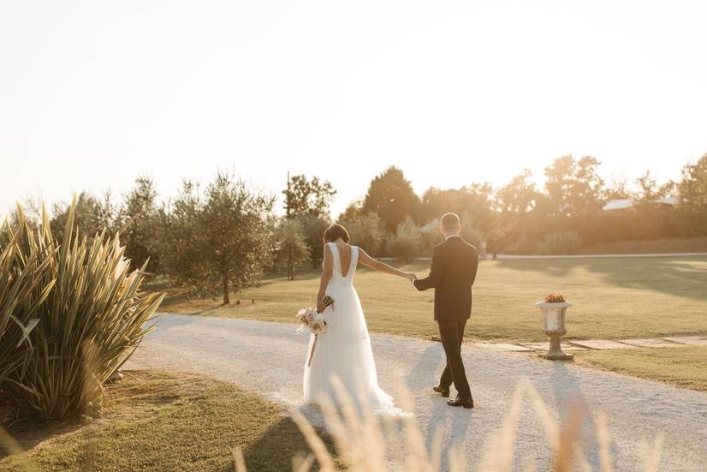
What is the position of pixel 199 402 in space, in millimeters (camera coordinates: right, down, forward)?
(-2116, 2274, 8274)

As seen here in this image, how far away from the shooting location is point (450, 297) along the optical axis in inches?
322

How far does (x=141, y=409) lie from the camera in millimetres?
7995

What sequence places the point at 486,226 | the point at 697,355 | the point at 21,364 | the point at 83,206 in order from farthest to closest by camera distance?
the point at 486,226 → the point at 83,206 → the point at 697,355 → the point at 21,364

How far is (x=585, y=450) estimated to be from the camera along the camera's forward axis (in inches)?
239

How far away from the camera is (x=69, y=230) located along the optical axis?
730cm

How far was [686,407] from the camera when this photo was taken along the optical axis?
7.97m

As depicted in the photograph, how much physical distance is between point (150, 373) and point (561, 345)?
8.54 metres

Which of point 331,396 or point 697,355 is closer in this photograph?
point 331,396

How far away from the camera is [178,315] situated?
21.2 m

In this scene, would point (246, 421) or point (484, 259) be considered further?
point (484, 259)

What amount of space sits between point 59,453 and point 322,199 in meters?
70.5

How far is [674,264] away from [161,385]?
38.8 meters

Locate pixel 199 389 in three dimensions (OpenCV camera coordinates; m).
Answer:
(-2.31, 2.31, 9.10)

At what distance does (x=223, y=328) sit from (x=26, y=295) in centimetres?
1040

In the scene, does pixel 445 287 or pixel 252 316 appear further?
pixel 252 316

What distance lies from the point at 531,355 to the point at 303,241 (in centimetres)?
4063

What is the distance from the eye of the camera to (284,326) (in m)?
17.1

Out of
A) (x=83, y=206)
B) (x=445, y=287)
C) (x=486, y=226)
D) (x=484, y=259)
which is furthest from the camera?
(x=486, y=226)

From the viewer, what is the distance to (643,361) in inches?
446

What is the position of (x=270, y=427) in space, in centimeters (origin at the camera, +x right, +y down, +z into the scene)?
(-96, 223, 703)

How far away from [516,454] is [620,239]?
66504mm

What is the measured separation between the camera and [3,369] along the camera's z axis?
6692 mm
